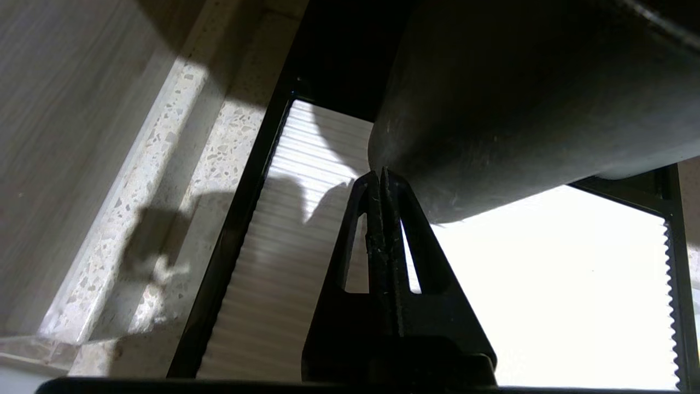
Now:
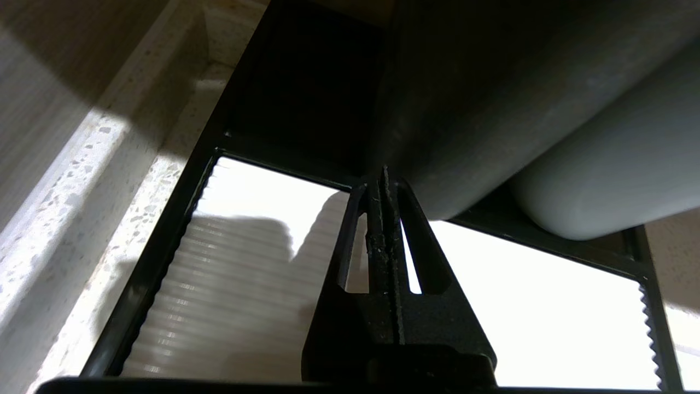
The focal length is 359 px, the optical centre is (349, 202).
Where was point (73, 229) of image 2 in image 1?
[172, 162]
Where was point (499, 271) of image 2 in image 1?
[532, 206]
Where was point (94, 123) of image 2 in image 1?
[179, 71]
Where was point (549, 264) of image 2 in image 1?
[578, 202]
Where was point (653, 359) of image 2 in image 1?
[665, 286]
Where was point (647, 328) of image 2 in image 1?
[664, 261]
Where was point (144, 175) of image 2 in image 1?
[215, 119]
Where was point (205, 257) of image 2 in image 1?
[284, 186]
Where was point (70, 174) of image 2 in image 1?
[166, 115]
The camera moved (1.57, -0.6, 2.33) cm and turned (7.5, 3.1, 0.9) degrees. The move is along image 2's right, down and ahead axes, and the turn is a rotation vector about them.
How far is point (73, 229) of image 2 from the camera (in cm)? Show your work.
Same point in image 1: (172, 162)
Lens distortion: small
Without the rotation = (172, 162) rotated by (-7.5, -3.1, -0.9) degrees = (148, 212)
Shift in x = 148 - 73 = 75 px
Pixels from centre = 148 - 349 = -201 px
Depth = (focal length * move right - pixels from centre * move ahead) / shift = (359 * 1.57 - (-201) * 2.33) / 75 = (563.63 - (-468.33)) / 75 = 1031.96 / 75 = 13.8 cm
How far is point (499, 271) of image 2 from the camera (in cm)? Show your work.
Same point in image 1: (532, 206)
Lens distortion: small
Without the rotation = (532, 206) rotated by (-7.5, -3.1, -0.9) degrees = (510, 250)
Shift in y = 250 - 271 = -21 px
Pixels from centre = 250 - 202 = 48 px
Depth = (focal length * move down - pixels from centre * move ahead) / shift = (359 * (-0.6) - 48 * 2.33) / (-21) = (-215.4 - 111.84) / (-21) = -327.24 / (-21) = 15.6 cm
